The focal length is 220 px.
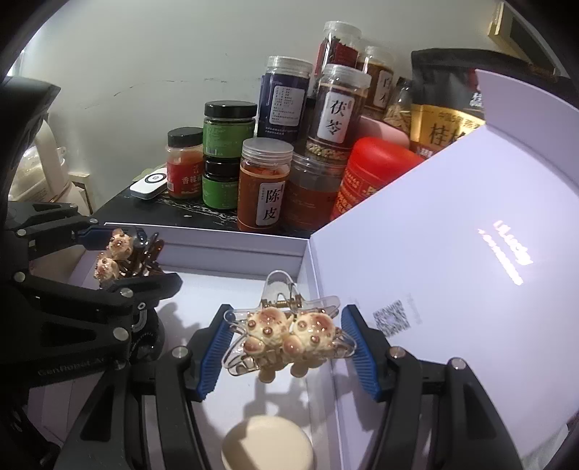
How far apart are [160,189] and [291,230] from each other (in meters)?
0.23

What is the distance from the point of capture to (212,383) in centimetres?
7.3

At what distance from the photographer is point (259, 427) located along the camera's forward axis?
95 mm

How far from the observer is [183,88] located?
33.1cm

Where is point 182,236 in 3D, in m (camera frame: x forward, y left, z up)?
(0.202, 0.103, 0.013)

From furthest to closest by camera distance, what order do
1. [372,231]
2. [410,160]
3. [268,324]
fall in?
[410,160], [372,231], [268,324]

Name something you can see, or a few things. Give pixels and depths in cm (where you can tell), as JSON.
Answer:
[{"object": "upright box lid", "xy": [452, 253], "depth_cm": 10.6}, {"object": "cream round cap", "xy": [266, 445]}]

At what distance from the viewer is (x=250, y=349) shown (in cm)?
7.7

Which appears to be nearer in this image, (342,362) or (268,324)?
(268,324)

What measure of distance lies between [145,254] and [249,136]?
0.21 metres

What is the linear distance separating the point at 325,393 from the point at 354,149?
0.23 meters

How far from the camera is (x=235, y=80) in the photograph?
31.3cm

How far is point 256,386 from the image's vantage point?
15.5cm

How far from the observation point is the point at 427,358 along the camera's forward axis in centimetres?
8.8

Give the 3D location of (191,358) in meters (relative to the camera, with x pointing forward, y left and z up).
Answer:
(0.072, 0.037, -0.041)

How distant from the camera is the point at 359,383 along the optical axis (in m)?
0.10

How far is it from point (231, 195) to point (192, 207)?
0.233 ft

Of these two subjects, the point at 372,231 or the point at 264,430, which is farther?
the point at 372,231
